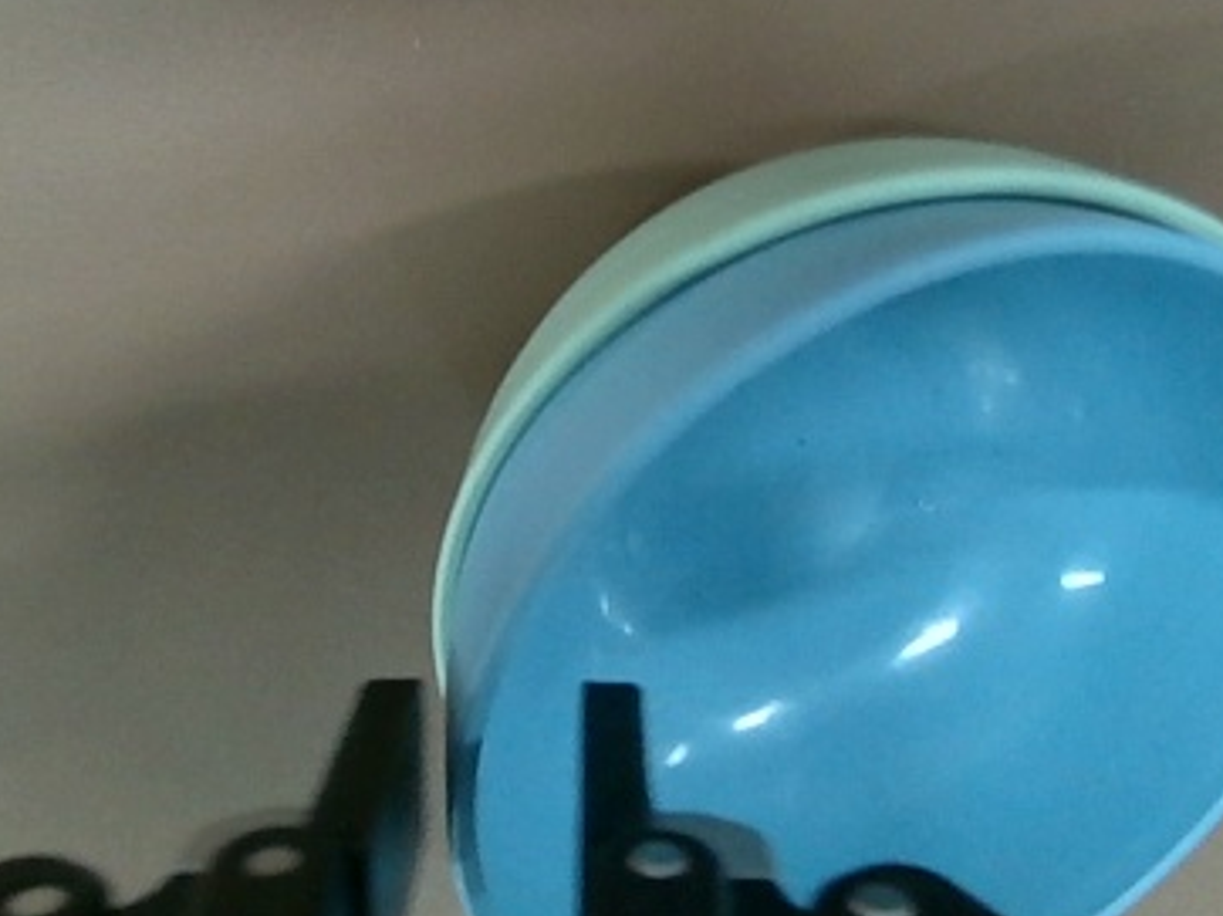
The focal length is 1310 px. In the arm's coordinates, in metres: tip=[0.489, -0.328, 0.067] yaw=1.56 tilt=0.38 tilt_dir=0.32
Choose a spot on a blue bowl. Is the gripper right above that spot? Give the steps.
Blue bowl: pixel (957, 508)
Where the gripper would land: (499, 763)
Gap right in the image: about 0.076 m
Gap up in the image: about 0.002 m
Image right, in the arm's axes = (cos(yaw), sin(yaw)) = (cos(1.56), sin(1.56)) = (0.011, 1.000)
Image up, in the arm's axes = (-sin(yaw), cos(yaw)) = (-1.000, 0.011)
Move = gap right * image right + gap up * image up = 0.076 * (0.011, 1.000) + 0.002 * (-1.000, 0.011) = (-0.001, 0.076) m
Goal = tip + move = (0.489, -0.328) + (-0.001, 0.076) = (0.488, -0.252) m
Length of the move = sqrt((-0.001)^2 + 0.076^2) = 0.076 m
Lined up (within 0.02 m)? 0.076 >= 0.02, so no
